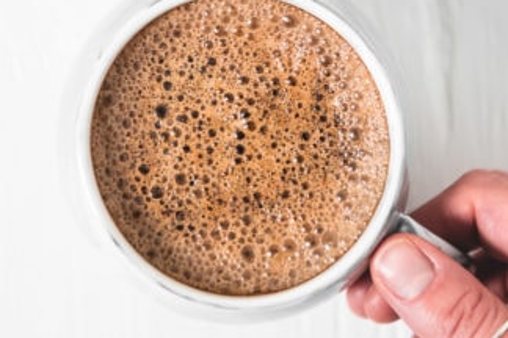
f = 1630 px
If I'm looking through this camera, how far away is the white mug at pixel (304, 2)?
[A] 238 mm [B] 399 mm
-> [B]
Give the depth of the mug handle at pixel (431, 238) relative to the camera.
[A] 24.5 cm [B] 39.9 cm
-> [B]
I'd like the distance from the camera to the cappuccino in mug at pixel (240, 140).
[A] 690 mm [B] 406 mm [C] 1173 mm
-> [B]
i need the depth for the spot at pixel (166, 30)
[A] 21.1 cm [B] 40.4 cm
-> [B]
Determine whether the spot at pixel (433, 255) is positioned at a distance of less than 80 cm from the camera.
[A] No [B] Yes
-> [B]
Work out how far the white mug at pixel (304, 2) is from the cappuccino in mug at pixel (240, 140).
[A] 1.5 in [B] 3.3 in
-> [A]
